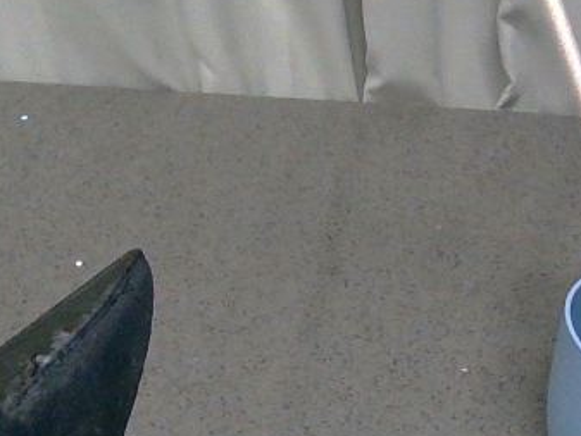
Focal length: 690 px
how much farther is the spot at pixel <423, 64> compared to the spot at pixel <292, 419>
I need it in mm. Answer in JSON. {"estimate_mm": 235}
how much farther is the spot at pixel <247, 0> compared to the spot at pixel <4, 373>
I need it in mm. Answer in JSON. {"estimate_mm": 544}
how much farther is the spot at pixel <95, 223> compared to the spot at pixel <557, 407>
I need it in mm. Answer in JSON. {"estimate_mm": 198}
